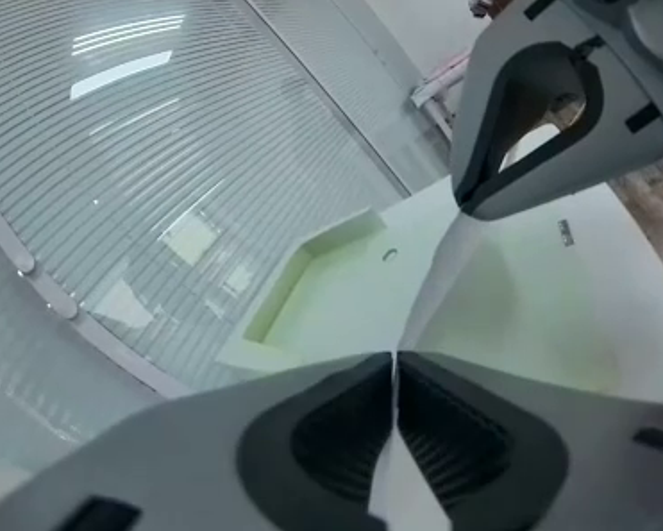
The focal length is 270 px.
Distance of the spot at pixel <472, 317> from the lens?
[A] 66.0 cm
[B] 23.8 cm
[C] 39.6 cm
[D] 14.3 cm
B
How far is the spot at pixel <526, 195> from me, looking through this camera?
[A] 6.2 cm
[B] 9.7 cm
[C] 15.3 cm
B
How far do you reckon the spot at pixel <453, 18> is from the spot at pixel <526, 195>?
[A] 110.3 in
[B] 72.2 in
A
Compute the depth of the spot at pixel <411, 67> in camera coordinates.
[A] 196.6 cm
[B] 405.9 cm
A
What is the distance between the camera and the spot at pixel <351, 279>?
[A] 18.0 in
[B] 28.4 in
A
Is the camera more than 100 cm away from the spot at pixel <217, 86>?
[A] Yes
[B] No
B
